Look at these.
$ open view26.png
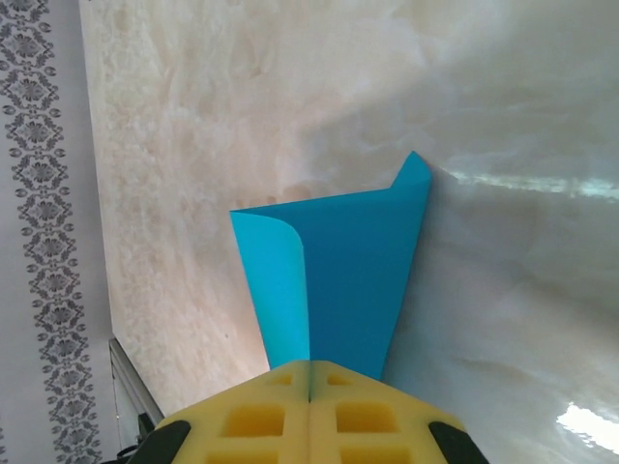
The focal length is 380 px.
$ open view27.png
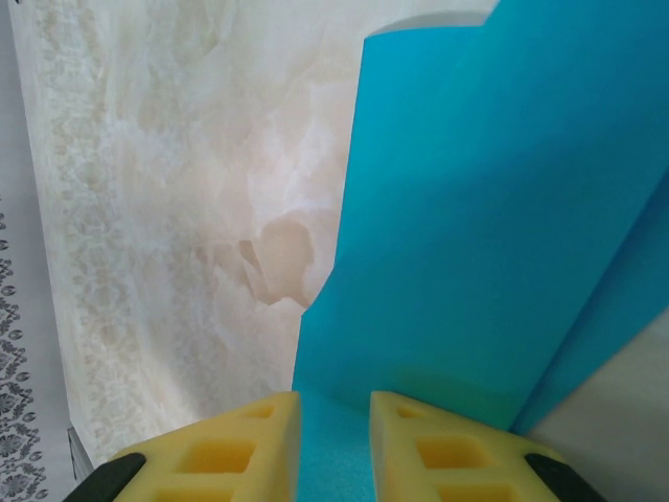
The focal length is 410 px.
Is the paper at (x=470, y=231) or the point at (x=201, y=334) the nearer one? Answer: the paper at (x=470, y=231)
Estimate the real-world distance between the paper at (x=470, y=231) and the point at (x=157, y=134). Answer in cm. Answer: about 15.6 centimetres
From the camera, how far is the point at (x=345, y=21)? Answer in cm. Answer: about 9.0 centimetres
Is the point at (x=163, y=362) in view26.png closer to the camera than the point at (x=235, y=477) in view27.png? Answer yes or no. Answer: no
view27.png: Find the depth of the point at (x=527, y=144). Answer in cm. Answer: about 6.4 centimetres
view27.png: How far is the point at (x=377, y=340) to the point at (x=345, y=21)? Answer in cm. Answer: about 7.1 centimetres
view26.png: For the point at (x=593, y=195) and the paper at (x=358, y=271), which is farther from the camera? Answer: the paper at (x=358, y=271)
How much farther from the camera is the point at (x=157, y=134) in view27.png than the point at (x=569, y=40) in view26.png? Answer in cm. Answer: 8.8 centimetres
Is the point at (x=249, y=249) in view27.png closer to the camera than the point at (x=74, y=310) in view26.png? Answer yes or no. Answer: yes
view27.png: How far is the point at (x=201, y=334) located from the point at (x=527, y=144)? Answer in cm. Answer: about 14.8 centimetres
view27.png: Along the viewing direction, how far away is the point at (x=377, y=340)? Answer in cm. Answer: about 9.2 centimetres
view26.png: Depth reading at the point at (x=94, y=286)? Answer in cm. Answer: about 63.3 centimetres
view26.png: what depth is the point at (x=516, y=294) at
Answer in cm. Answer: about 11.0 centimetres
